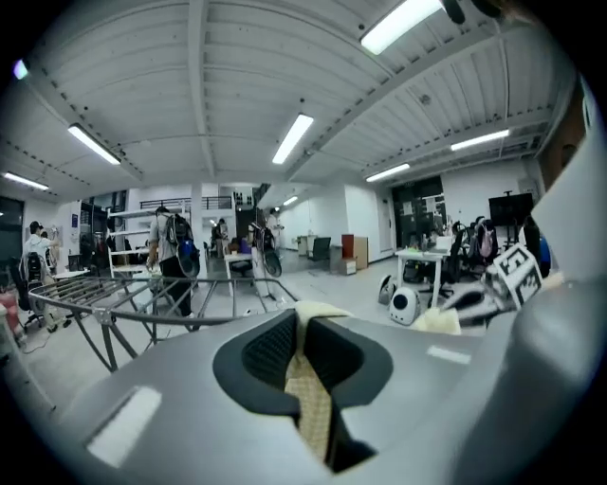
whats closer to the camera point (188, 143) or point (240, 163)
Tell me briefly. Point (188, 143), it seems.
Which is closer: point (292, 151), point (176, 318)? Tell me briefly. Point (176, 318) is in front.
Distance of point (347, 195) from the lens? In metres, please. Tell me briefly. Its depth is about 3.71 m.
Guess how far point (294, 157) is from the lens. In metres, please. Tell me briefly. Close to 3.03 m.
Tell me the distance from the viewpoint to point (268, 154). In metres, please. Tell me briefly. Approximately 2.82 m.
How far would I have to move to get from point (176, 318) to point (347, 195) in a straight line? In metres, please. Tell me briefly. It's about 4.07 m.
